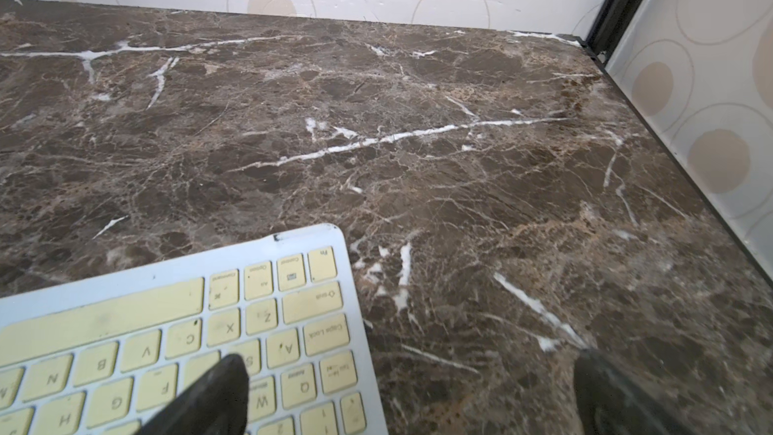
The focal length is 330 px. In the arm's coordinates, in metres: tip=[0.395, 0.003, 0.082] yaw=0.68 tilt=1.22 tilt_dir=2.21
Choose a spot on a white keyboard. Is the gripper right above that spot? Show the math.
White keyboard: pixel (63, 363)
Where the gripper would land: (395, 420)
Error right in the picture ~ -0.146 m
Error up in the picture ~ 0.015 m
Picture right, in the arm's axes = (cos(yaw), sin(yaw)) = (cos(0.68), sin(0.68)) = (0.778, 0.629)
Picture up, in the arm's axes = (-sin(yaw), cos(yaw)) = (-0.629, 0.778)
Move = error right * picture right + error up * picture up = -0.146 * (0.778, 0.629) + 0.015 * (-0.629, 0.778) = (-0.123, -0.080) m
New position = tip + move = (0.395, 0.003) + (-0.123, -0.080) = (0.272, -0.077) m
Distance to move = sqrt((-0.123)**2 + (-0.080)**2) = 0.147 m
Lined up (within 0.02 m)? 0.147 >= 0.02, so no
